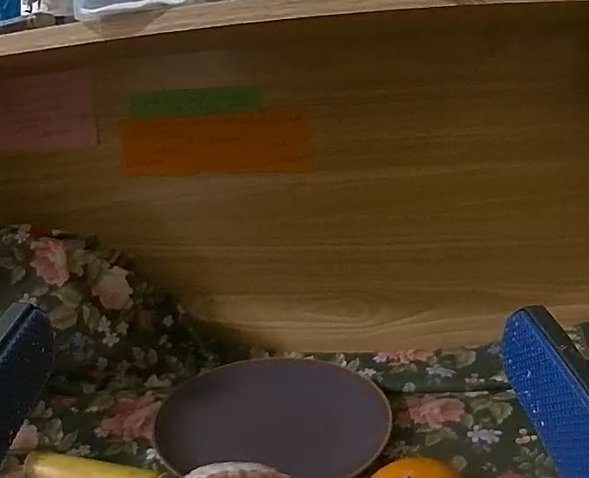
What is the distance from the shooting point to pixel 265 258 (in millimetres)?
568

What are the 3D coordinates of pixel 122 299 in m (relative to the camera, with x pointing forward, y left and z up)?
(0.519, 0.172, -0.064)

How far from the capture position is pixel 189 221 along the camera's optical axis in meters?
0.569

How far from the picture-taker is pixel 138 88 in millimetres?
533

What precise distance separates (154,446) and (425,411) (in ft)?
0.764

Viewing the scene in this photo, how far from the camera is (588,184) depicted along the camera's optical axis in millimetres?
490

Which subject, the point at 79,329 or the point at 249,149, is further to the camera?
the point at 249,149

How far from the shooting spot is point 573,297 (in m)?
0.527

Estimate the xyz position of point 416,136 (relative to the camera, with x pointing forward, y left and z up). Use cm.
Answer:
(50.6, -12.0, 9.9)

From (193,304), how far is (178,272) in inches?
1.59

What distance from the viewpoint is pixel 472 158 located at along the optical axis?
1.652 feet

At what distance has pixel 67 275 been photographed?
48.5 cm

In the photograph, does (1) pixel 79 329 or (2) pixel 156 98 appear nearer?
(1) pixel 79 329

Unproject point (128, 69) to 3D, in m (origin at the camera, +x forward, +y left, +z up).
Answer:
(0.528, 0.177, 0.177)

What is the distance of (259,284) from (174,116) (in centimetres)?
20.1

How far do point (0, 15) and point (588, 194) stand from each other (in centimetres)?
57.4

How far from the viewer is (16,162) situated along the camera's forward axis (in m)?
0.582

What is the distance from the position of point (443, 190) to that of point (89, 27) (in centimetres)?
36.3

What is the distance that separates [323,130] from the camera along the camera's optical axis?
0.518 meters

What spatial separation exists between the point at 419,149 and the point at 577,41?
19.8cm

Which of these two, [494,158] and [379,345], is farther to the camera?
[379,345]
